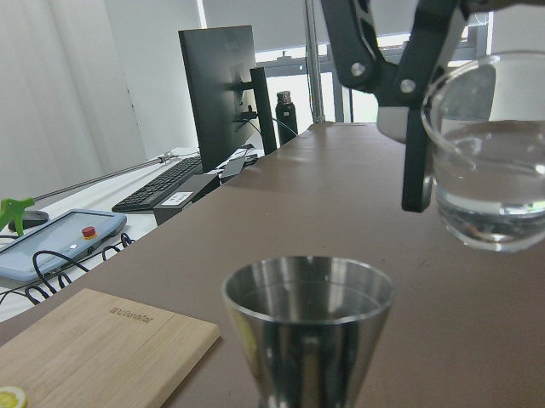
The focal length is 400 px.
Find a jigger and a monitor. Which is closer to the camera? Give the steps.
Jigger: at (309, 297), depth ≈ 27.9 cm
Monitor: at (226, 84), depth ≈ 103.8 cm
Compare the depths: 27.9 < 103.8
Closer: jigger
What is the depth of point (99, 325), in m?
0.49
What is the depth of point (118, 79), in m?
2.21
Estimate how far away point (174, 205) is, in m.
0.96
